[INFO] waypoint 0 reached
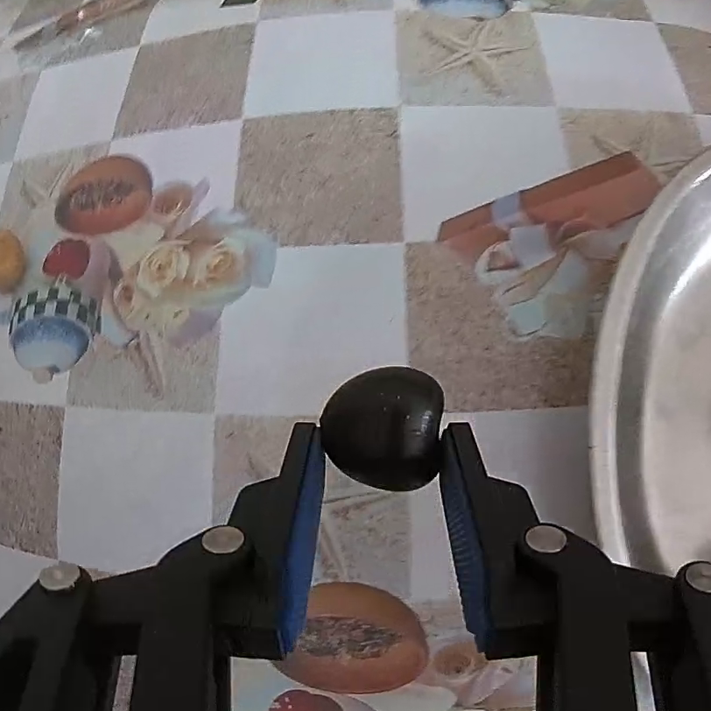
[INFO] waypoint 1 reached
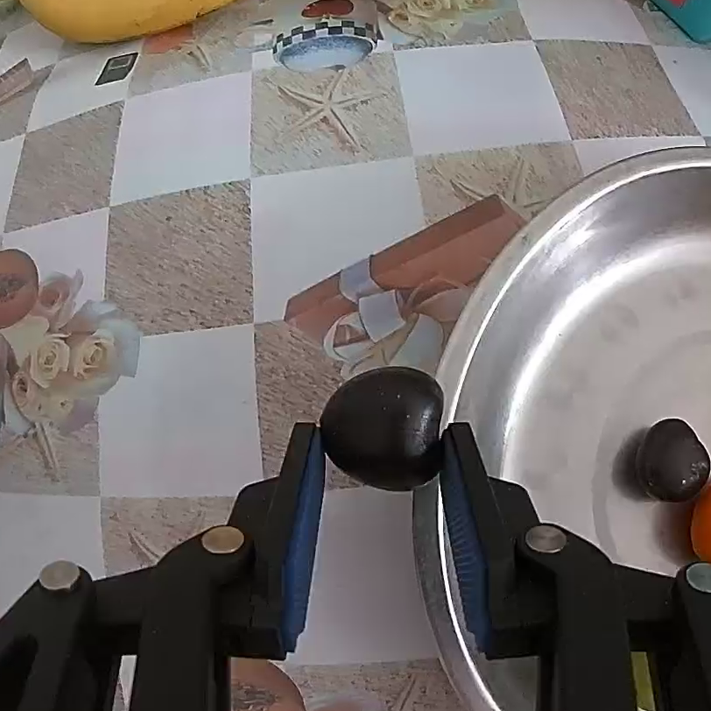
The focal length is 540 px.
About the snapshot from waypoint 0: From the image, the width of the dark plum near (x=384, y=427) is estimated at 25 mm.
